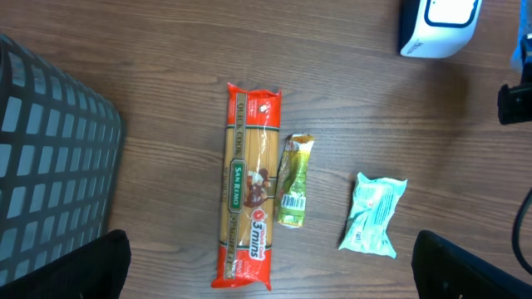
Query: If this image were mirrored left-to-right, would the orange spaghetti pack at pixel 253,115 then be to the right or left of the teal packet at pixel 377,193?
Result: right
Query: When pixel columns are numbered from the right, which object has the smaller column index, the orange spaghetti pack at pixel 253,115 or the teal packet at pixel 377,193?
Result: the teal packet
